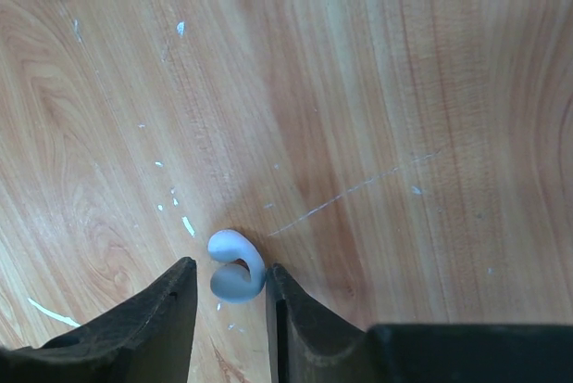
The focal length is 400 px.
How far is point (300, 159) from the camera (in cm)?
13.0
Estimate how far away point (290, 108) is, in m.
0.124
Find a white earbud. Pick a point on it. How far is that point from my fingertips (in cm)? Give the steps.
Where the fingertips would meet: at (230, 268), depth ~ 14.9 cm
White earbud: at (237, 283), depth ~ 15.2 cm
Ahead = object depth - fingertip depth = 15.2 - 14.9 = 0.3 cm
Right of the fingertips ~ 0.3 cm
Down from the fingertips ~ 0.6 cm
Distance = sqrt(ahead**2 + right**2 + down**2) = sqrt(0.3**2 + 0.3**2 + 0.6**2) = 0.7 cm
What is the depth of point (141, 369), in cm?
7.3
